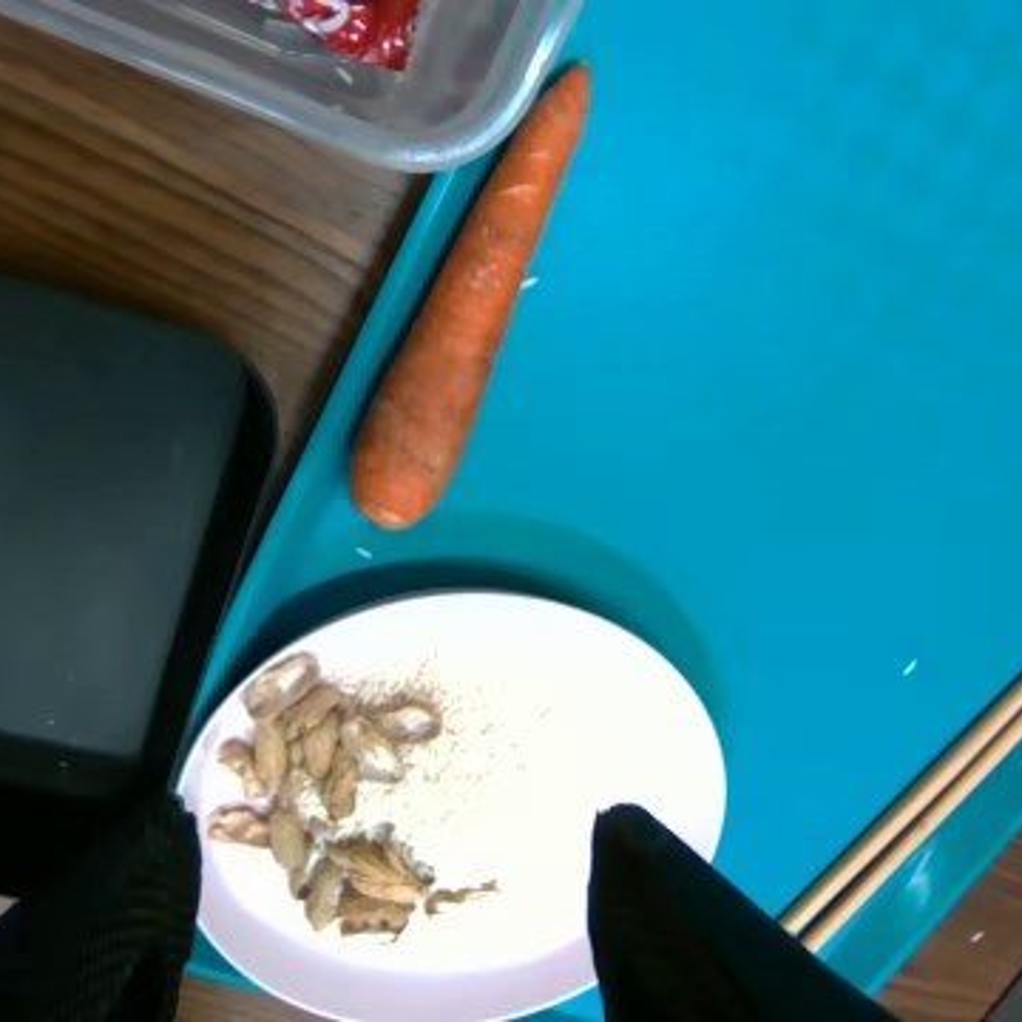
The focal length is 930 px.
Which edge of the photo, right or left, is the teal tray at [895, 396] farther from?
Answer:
Left.
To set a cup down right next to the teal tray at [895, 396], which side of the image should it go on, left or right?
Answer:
Right.
